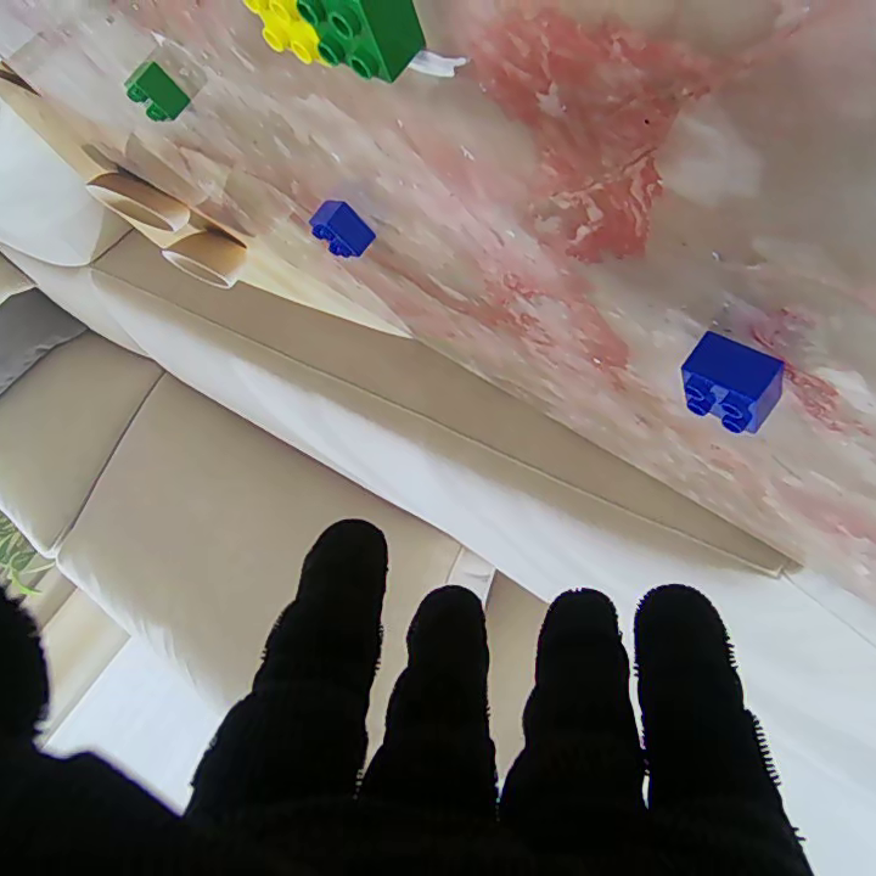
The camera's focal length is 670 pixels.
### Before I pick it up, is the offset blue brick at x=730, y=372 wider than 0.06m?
No

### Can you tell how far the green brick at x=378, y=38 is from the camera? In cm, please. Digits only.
20.6

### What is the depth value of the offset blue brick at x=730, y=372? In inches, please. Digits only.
9.9

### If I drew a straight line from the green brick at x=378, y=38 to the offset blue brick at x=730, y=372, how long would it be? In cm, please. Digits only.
17.2

